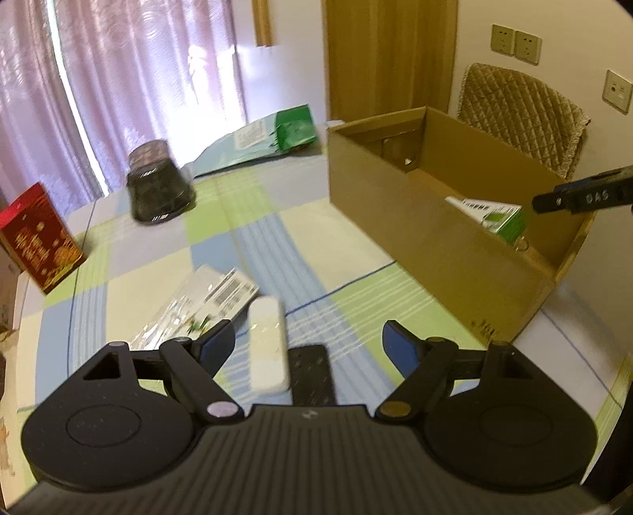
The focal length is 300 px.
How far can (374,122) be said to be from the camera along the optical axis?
1.317ft

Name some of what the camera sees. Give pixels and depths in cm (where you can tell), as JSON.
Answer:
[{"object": "green-and-white medicine carton", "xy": [495, 214], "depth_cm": 30.5}, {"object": "open cardboard box", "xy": [396, 206], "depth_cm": 31.9}, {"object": "red gift box", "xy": [40, 238]}, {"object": "white barcoded packet", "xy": [206, 307], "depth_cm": 29.6}, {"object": "black remote", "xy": [313, 374], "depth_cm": 26.1}, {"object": "green-and-white bag", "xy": [261, 139], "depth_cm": 55.5}]

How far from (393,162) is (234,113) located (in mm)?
1123

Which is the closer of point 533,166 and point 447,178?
point 533,166

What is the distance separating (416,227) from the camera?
0.30 metres

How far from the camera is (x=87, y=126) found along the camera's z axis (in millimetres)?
983

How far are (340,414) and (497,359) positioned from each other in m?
0.06

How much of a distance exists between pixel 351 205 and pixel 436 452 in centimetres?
38.1

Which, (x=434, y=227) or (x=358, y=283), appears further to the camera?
(x=358, y=283)

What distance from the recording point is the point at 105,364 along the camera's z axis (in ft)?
0.24

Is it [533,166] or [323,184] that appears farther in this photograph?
[323,184]

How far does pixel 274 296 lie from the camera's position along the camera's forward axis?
34.7cm

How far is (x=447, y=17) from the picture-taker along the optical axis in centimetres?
62.3

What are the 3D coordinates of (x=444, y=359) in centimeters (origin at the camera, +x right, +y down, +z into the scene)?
(4.2, 3.3, 8.1)

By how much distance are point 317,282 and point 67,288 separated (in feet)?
1.34

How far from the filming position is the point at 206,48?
3.457ft

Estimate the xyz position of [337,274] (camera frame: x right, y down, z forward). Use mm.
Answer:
(34, 27, 365)

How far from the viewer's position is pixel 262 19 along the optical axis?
74.1cm
